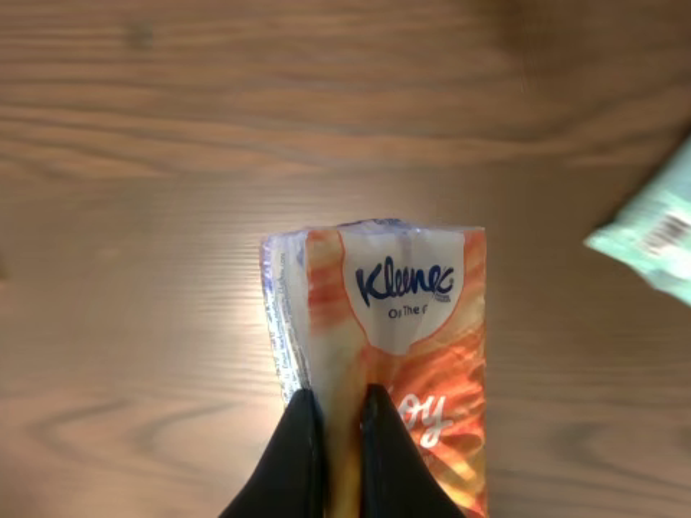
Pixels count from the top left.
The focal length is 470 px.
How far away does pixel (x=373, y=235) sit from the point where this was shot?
About 3in.

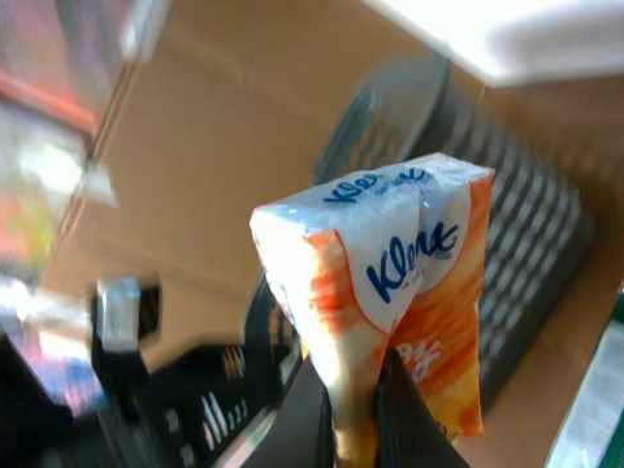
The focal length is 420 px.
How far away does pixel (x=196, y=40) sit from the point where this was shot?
About 29in.

